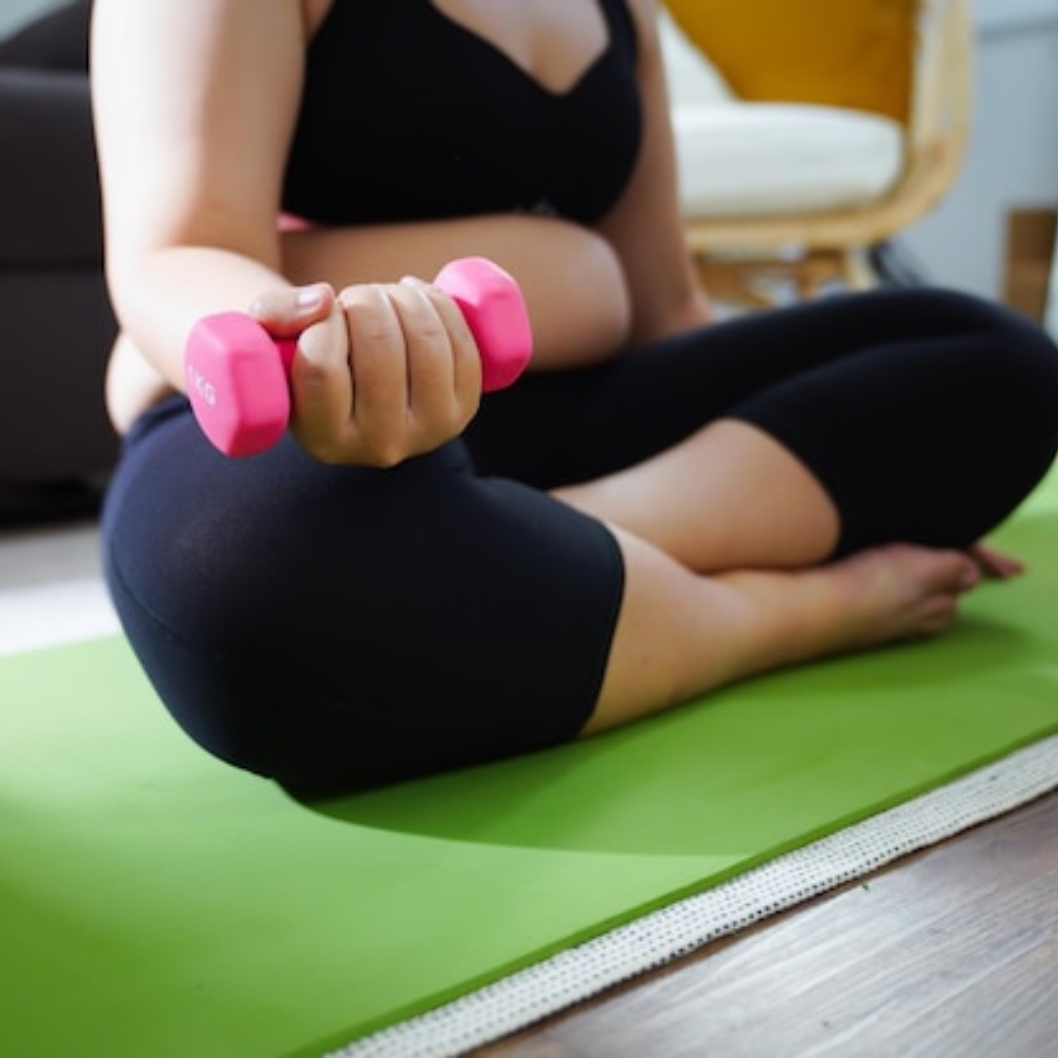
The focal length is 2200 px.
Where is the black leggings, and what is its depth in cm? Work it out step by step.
Pixel: (508, 564)
Edge pixels: (143, 655), (1056, 359)
Apparent size = √((1056 − 143)² + (655 − 359)²) = 960 px
Physical size ≈ 60.4 cm
Distance from the camera = focal length × physical size / apparent size = 2200 × 60.4 / 960 = 138.4 cm
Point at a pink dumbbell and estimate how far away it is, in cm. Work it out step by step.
Pixel: (265, 361)
Edge pixels: (189, 394), (526, 310)
Apparent size = √((526 − 189)² + (394 − 310)²) = 347 px
Physical size ≈ 17.6 cm
Distance from the camera = focal length × physical size / apparent size = 2200 × 17.6 / 347 = 111.6 cm
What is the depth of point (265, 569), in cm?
131.1
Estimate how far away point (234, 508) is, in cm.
133.4
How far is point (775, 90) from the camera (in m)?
3.309
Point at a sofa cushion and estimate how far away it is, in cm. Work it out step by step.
Pixel: (782, 158)
Edge pixels: (678, 158), (904, 156)
Apparent size = √((904 − 678)² + (158 − 156)²) = 226 px
Physical size ≈ 30.7 cm
Distance from the camera = focal length × physical size / apparent size = 2200 × 30.7 / 226 = 298.8 cm
